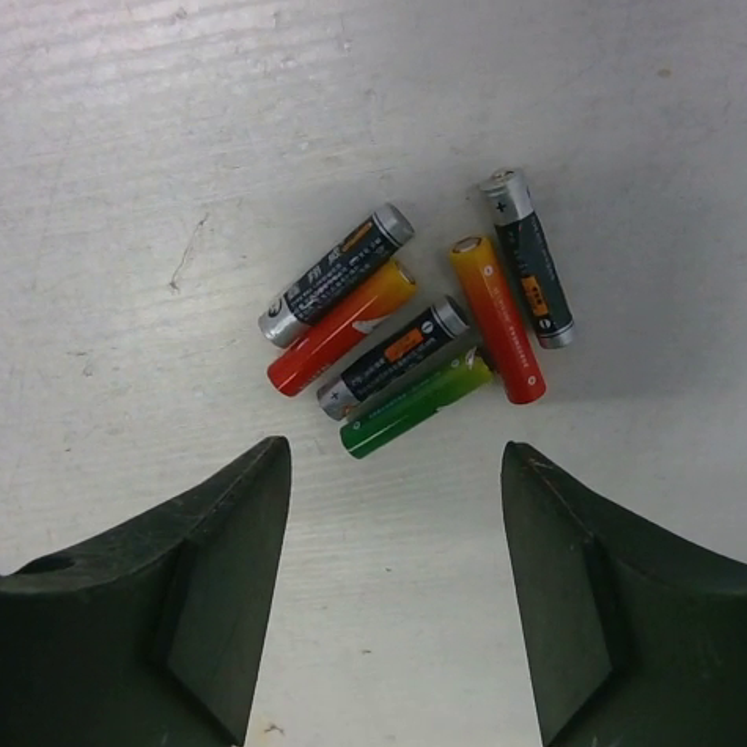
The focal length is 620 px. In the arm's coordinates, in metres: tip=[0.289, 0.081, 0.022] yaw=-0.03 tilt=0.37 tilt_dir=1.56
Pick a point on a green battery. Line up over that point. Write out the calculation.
Green battery: at (452, 381)
Where the gripper would land: (394, 431)
Offset right in the picture ≈ 0.014 m
Offset up in the picture ≈ 0.014 m
Picture right, in the arm's axes = (cos(yaw), sin(yaw)) = (cos(-0.03), sin(-0.03)) = (1.000, -0.030)
Picture up, in the arm's axes = (-sin(yaw), cos(yaw)) = (0.030, 1.000)
Move = offset right × picture right + offset up × picture up = 0.014 × (1.000, -0.030) + 0.014 × (0.030, 1.000) = (0.014, 0.014) m
Target = tip + move = (0.289, 0.081) + (0.014, 0.014) = (0.303, 0.095) m
Length of the move = √(0.014² + 0.014²) = 0.01980 m
Already lined up (within 0.02 m)? 0.01980 < 0.02, so yes
